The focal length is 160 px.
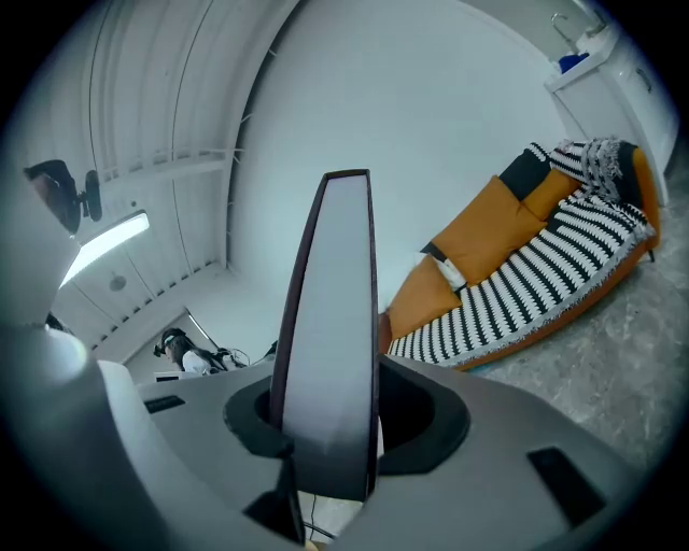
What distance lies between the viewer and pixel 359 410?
6.4 centimetres

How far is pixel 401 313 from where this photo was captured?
105.0 centimetres

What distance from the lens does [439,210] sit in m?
0.927

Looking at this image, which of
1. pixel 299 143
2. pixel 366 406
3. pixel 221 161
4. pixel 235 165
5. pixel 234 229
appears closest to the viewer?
pixel 366 406

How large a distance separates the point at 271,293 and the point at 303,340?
2.585 m

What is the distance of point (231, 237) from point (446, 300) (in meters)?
2.792

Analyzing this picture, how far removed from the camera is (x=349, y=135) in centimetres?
93.7

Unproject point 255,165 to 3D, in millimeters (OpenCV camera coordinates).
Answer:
(-932, -1138, 1385)

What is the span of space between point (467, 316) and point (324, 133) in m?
1.505

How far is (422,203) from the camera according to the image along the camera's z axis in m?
0.960

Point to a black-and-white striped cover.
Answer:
(538, 290)

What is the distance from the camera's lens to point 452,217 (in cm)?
90.9

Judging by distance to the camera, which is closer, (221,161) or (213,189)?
(221,161)

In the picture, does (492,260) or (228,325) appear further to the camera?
(228,325)

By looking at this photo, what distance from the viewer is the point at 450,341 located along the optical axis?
0.656 meters

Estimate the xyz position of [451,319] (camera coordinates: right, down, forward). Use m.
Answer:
(0.557, 0.237, 0.743)

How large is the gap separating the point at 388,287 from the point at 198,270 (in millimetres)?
3101

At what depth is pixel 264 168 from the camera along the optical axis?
4.491ft
